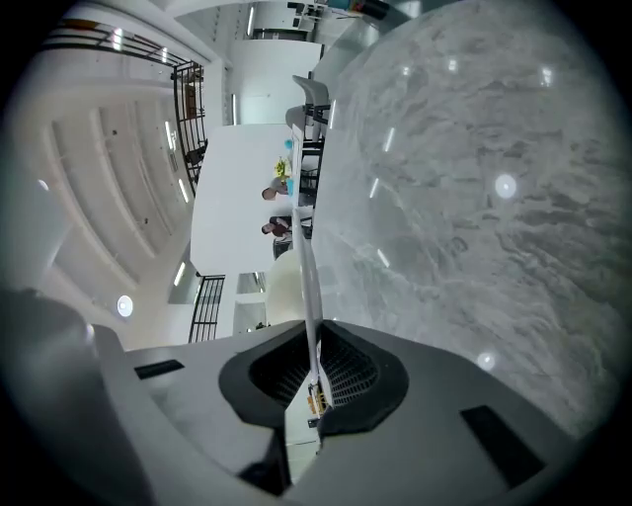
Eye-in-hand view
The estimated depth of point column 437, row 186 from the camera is 105 millimetres.
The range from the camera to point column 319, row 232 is 522 millimetres.
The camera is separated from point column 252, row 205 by 3027 millimetres.
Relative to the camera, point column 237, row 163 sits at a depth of 2396 millimetres.
